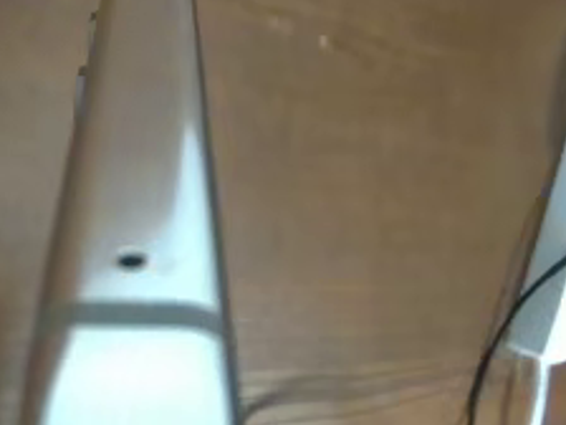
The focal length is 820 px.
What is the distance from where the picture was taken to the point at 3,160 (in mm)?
235

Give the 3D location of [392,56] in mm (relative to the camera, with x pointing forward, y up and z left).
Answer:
(364, 66, -45)

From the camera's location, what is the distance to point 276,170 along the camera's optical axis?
0.326m

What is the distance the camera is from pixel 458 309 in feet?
1.525

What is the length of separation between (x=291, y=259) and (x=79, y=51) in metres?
0.138

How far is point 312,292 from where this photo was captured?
0.363 m

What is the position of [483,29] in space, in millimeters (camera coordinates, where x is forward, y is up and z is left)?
(411, 86, -93)

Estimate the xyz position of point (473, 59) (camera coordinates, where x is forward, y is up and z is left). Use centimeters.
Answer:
(41.2, 7.2, -8.8)

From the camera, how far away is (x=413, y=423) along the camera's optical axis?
46.3 cm

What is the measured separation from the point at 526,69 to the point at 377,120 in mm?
126

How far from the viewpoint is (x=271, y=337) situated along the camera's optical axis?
1.147ft

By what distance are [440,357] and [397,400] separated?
0.128ft

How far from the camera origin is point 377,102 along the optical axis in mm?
363

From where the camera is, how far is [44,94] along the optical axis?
0.788ft

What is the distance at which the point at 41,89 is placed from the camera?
23.9cm

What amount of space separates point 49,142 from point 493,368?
35.6 cm
